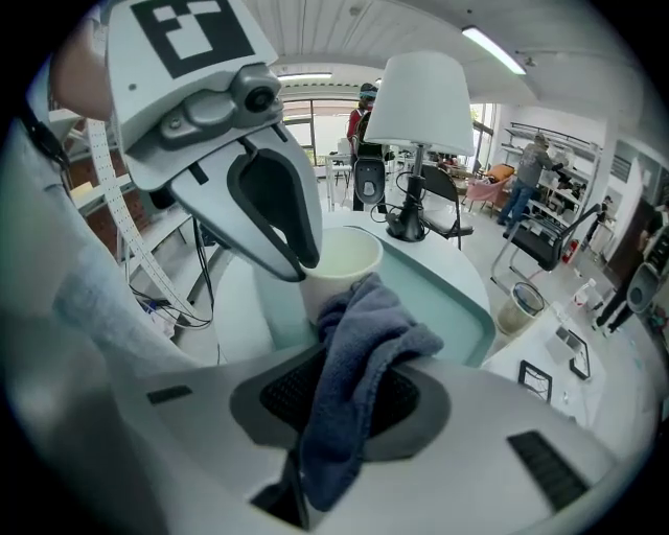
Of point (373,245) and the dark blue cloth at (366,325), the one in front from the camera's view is the dark blue cloth at (366,325).
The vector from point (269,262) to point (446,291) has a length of 0.245 meters.
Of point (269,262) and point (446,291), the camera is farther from point (446,291).
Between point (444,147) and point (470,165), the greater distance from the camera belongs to point (470,165).
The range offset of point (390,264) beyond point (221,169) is 0.204 meters.
